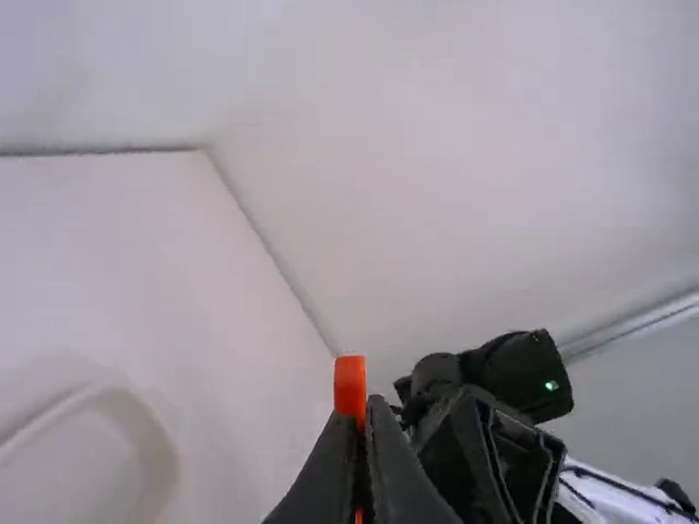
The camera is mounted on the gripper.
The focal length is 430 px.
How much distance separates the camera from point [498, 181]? 0.874 meters.
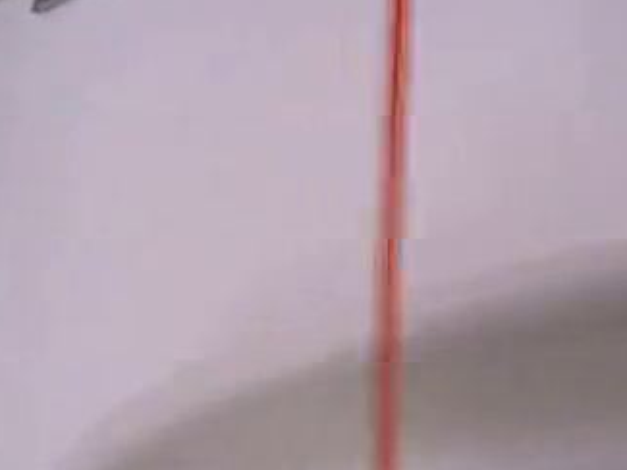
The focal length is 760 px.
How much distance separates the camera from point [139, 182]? 0.274 meters.
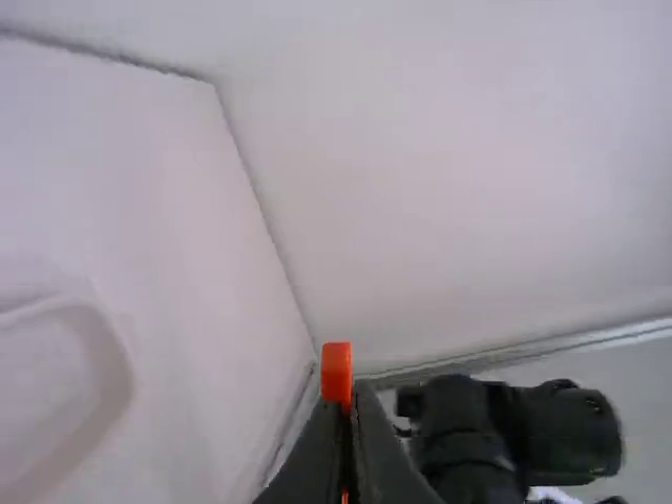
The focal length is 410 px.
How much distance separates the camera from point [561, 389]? 0.289 meters.
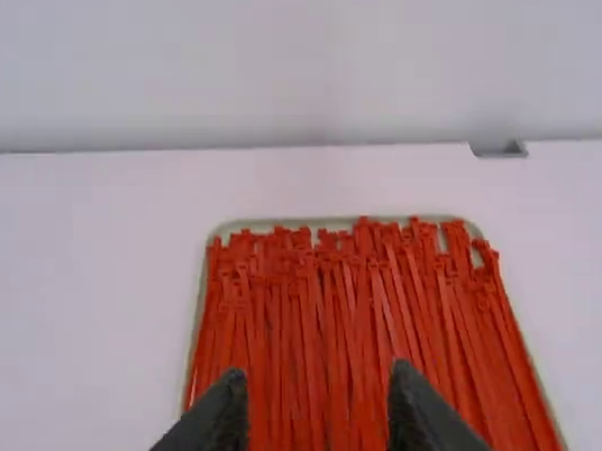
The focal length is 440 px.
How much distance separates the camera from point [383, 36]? 0.456 meters.
